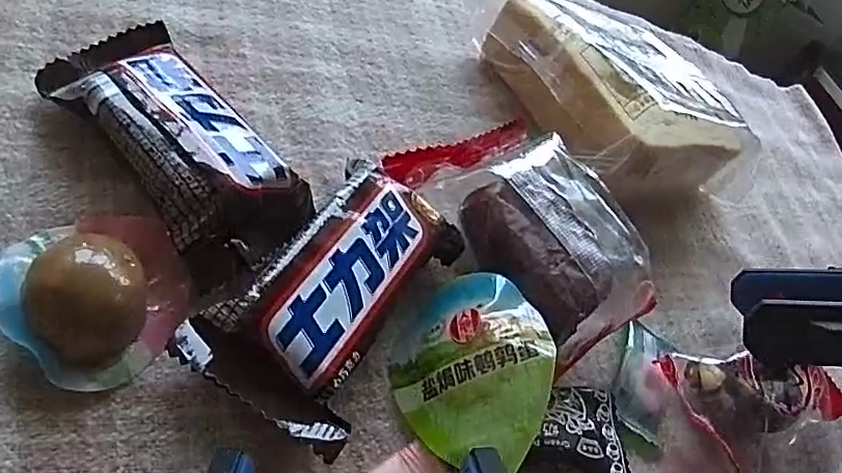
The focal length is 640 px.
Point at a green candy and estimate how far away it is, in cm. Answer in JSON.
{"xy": [470, 363], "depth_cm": 14.3}
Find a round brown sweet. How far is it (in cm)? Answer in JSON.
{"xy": [84, 288], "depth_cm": 11.9}
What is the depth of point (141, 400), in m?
0.129
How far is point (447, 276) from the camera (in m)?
0.168
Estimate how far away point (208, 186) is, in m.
0.137
